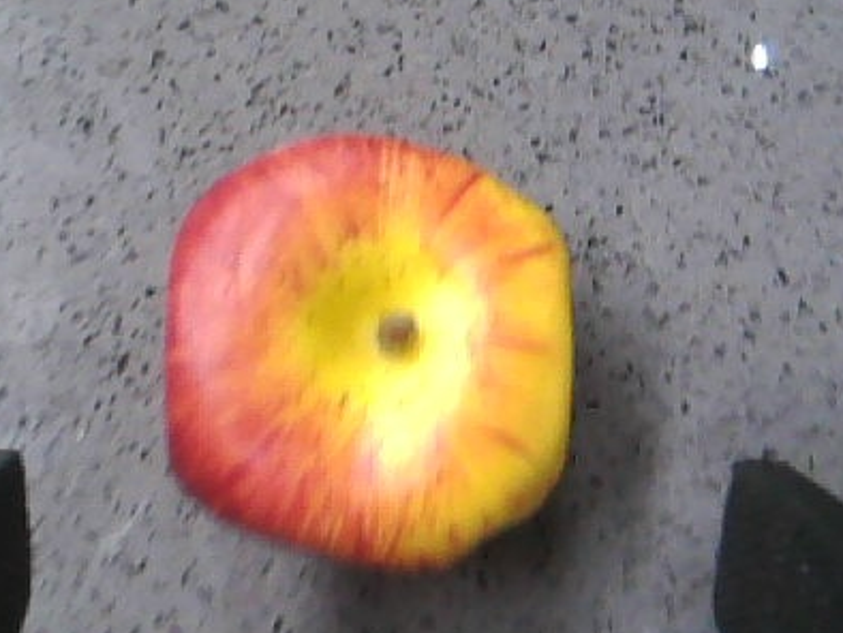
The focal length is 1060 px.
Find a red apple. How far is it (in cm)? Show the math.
Pixel: (369, 317)
Edge pixels: (360, 562), (378, 136)
Size in the image = sqrt((378 - 360)^2 + (562 - 136)^2) = 426 px
Actual size ≈ 6.3 cm
Distance = focal length * actual size / size in the image = 1060 * 6.3 / 426 = 15.7 cm
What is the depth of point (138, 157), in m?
0.221
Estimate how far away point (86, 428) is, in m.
0.208
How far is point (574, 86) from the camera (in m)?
0.234
